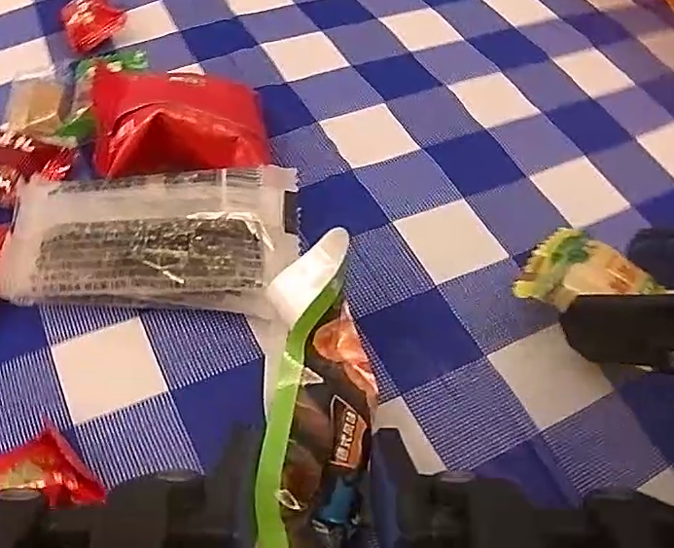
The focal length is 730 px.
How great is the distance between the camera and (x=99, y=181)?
0.210 m

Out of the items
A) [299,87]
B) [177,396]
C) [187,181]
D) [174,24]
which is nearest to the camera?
[177,396]

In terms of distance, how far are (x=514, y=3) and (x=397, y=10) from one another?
2.28 inches

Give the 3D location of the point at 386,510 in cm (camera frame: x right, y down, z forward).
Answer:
(0.8, 3.7, 11.0)

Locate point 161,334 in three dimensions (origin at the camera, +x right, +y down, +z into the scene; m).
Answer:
(-0.049, 0.017, 0.201)

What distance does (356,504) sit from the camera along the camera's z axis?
0.463ft

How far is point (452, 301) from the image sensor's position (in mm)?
211

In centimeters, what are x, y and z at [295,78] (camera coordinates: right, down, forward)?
(-1.6, -7.6, 27.4)

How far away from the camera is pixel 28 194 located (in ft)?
0.690

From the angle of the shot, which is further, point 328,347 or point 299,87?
point 299,87

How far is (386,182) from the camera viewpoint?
240 mm

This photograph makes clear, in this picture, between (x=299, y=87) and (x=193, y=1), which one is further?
(x=193, y=1)

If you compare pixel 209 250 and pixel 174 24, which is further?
pixel 174 24

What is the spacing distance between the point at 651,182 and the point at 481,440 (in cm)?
12.6

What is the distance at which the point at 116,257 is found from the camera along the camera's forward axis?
0.196 metres

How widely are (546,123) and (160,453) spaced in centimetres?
18.3

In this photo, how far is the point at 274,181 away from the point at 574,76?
0.150 m

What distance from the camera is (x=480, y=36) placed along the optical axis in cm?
29.9

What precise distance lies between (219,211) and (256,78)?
0.091 meters

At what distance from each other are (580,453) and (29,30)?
27.7cm

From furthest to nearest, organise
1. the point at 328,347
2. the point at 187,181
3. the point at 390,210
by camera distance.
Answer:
1. the point at 390,210
2. the point at 187,181
3. the point at 328,347

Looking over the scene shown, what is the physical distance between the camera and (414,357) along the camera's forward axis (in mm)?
199

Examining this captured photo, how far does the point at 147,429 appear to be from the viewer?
0.596 feet
